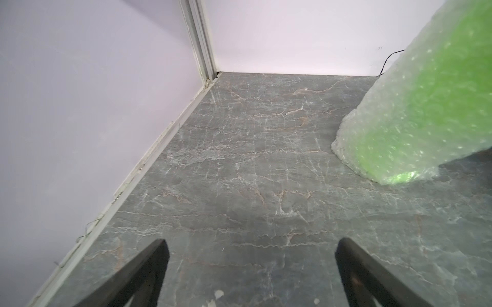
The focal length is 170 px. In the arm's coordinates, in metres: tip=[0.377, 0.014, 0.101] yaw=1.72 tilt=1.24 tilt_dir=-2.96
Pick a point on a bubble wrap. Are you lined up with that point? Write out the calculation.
Bubble wrap: pixel (419, 123)
Spot straight below the gripper: (257, 282)
Error right in the image ≈ 0.130 m
Error up in the image ≈ 0.073 m
Image right, in the arm's axes = (cos(yaw), sin(yaw)) = (cos(1.72), sin(1.72)) = (-0.149, 0.989)
Image up, in the arm's axes = (-sin(yaw), cos(yaw)) = (-0.989, -0.149)
Move = error right * image right + error up * image up = 0.130 * (-0.149, 0.989) + 0.073 * (-0.989, -0.149) = (-0.092, 0.118) m
Goal = tip + move = (0.377, 0.014) + (-0.092, 0.118) = (0.285, 0.132) m
Length of the move = sqrt((-0.092)^2 + 0.118^2) = 0.150 m
Lined up (within 0.02 m)? 0.150 >= 0.02, so no
